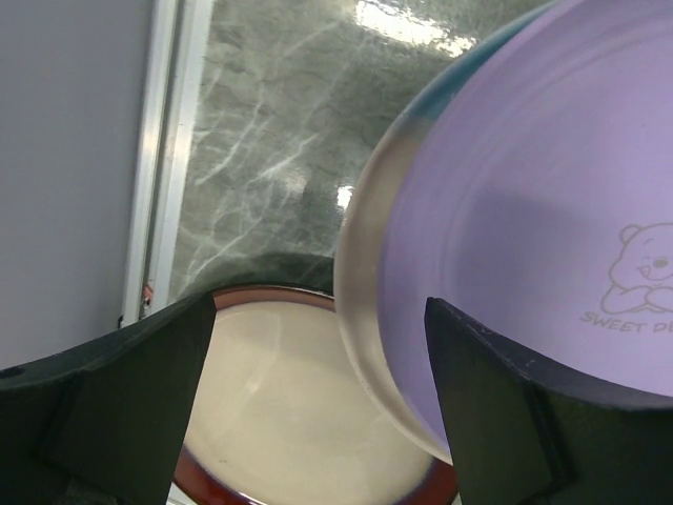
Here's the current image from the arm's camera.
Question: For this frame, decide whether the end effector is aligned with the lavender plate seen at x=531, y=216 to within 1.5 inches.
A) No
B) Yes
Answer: A) No

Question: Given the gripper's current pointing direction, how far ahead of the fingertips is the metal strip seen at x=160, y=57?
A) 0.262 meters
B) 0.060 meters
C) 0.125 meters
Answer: C) 0.125 meters

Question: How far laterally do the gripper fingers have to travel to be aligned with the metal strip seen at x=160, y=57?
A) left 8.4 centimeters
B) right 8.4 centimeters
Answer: A) left 8.4 centimeters

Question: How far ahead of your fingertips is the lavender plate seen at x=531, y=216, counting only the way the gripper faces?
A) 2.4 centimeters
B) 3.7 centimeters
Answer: A) 2.4 centimeters

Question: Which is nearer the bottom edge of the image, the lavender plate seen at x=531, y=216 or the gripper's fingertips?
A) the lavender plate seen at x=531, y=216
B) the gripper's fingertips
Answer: B) the gripper's fingertips

